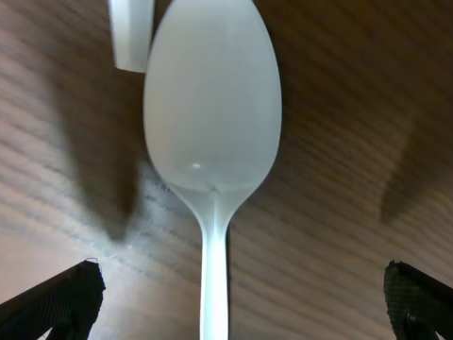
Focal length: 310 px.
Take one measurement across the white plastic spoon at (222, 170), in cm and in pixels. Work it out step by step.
Actual size ≈ 3.4 cm
Edge pixels: (158, 170), (269, 170)
Apparent size = 269 - 158 = 111 px
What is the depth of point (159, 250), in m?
0.110
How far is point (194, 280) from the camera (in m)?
0.118
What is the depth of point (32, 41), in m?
0.076
